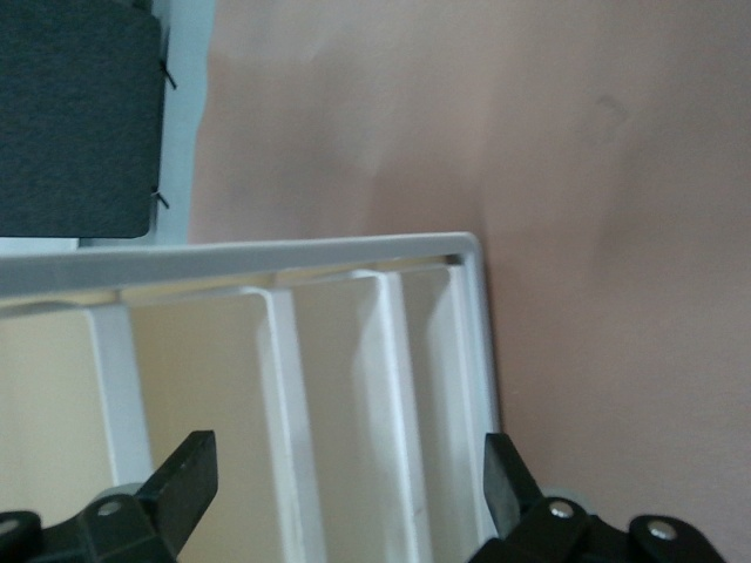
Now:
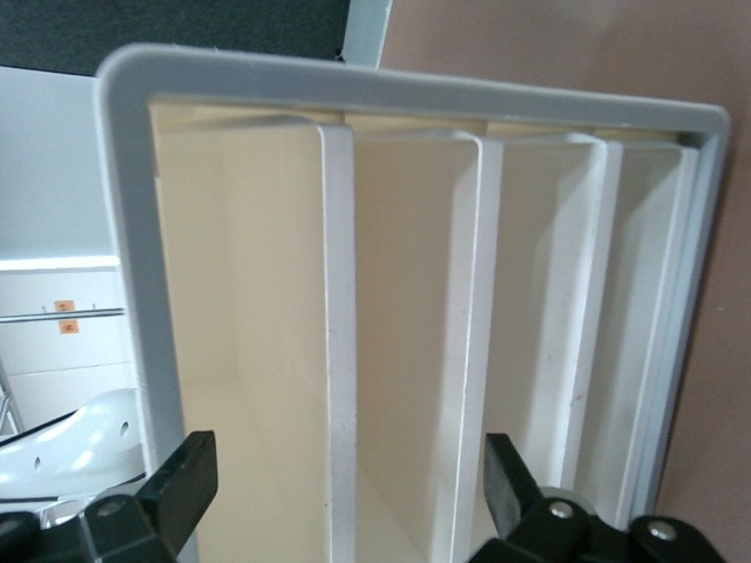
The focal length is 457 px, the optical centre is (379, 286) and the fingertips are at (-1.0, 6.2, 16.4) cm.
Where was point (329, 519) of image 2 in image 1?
out of view
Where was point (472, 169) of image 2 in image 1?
[265, 319]
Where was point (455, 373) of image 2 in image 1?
[291, 526]
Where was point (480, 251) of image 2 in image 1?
[288, 395]
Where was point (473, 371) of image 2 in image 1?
[307, 519]
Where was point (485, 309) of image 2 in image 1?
[305, 450]
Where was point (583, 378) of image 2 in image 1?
[418, 491]
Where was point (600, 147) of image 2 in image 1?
[380, 278]
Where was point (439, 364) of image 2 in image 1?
[274, 518]
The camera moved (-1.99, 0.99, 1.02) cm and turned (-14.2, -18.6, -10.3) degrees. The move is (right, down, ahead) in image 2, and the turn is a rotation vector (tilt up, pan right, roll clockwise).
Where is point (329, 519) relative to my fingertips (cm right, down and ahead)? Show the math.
Same point in image 1: out of view, so can't triangulate
Depth by eye ≈ 19.5 cm
Right of the camera = (x - centre x) × depth / focal length = (329 - 379) × 19.5 / 457 = -2.1 cm
Down from the camera = (y - centre y) × depth / focal length = (519 - 286) × 19.5 / 457 = 9.9 cm
From the fingertips = (right, down, depth) - fingertips = (-2.1, 9.9, 19.5) - (-1.0, 6.2, 16.4) = (-1.1, 3.7, 3.1) cm
Between the fingers? no
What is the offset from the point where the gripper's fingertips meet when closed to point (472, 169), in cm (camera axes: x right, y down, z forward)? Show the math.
Same point in image 1: (265, 319)
Lens distortion: small
Without the rotation = (265, 319) rotated by (14.2, 18.6, 10.3) degrees = (421, 198)
Disparity in x = 421 - 472 = -51 px
Pixels from centre = 421 - 379 = 42 px
Depth = (focal length × move right - pixels from centre × move ahead) / disparity = (457 × (-1.99) - 42 × 1.02) / (-51) = (-909.43 - 42.84) / (-51) = -952.27 / (-51) = 18.7 cm
Right of the camera = (x - centre x) × depth / focal length = (472 - 379) × 18.7 / 457 = 3.8 cm
Down from the camera = (y - centre y) × depth / focal length = (169 - 286) × 18.7 / 457 = -4.8 cm
From the fingertips = (right, down, depth) - fingertips = (3.8, -4.8, 18.7) - (-1.0, 6.2, 16.4) = (4.8, -11.0, 2.3) cm
Between the fingers? no
